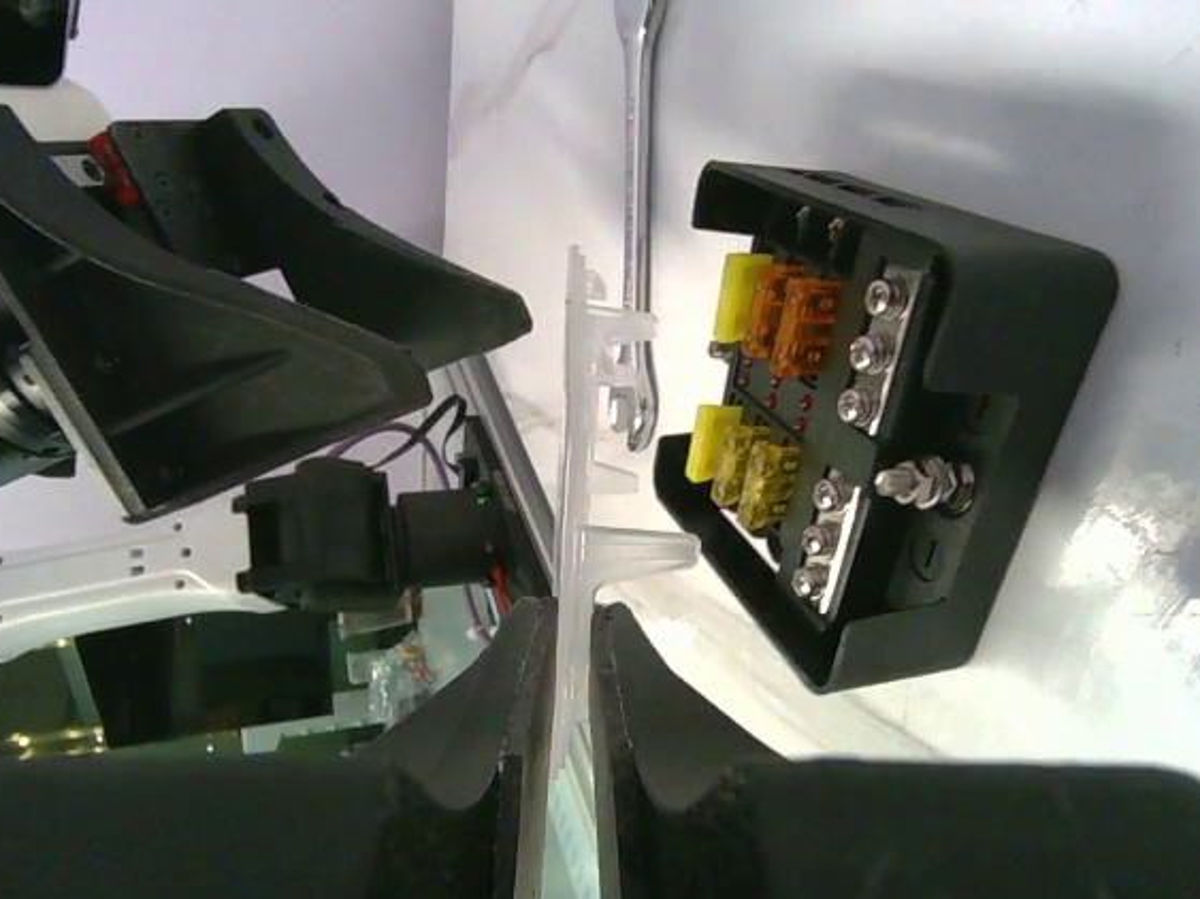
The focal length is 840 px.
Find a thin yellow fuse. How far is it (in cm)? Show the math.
Location: (717, 420)
Edge pixels: (703, 482), (721, 405)
Apparent size = √((721 - 703)² + (482 - 405)²) = 79 px
Real size ≈ 1.9 cm
Distance from the camera = focal length × real size / apparent size = 840 × 1.9 / 79 = 20.2 cm
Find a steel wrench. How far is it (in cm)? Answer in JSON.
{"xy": [640, 33], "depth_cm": 28.2}
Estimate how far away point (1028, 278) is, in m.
0.13
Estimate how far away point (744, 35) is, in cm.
23.0
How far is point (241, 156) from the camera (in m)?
0.26
